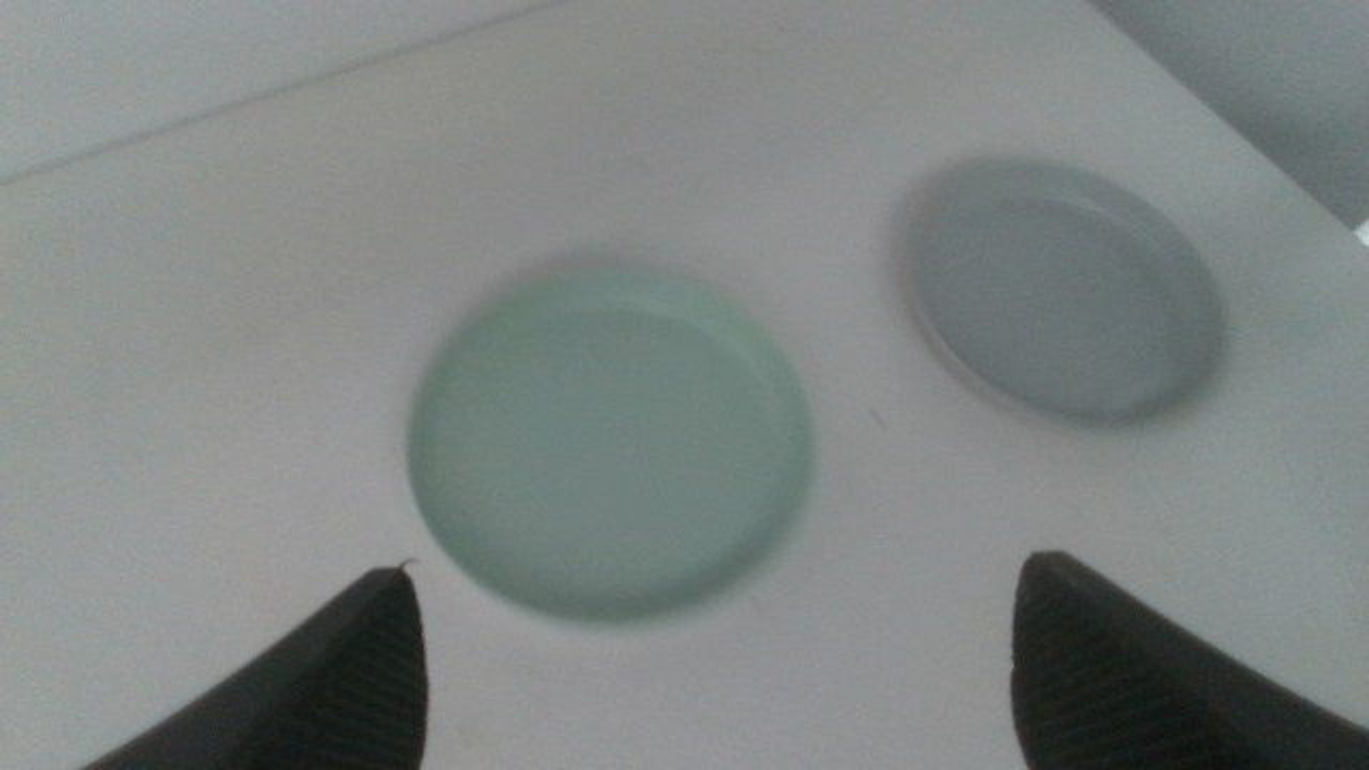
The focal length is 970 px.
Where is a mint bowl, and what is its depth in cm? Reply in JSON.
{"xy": [610, 443], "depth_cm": 47.9}
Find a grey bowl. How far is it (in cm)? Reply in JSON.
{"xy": [1062, 289], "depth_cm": 57.3}
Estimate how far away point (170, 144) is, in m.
0.535
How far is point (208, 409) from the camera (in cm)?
45.7
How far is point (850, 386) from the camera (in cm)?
52.1
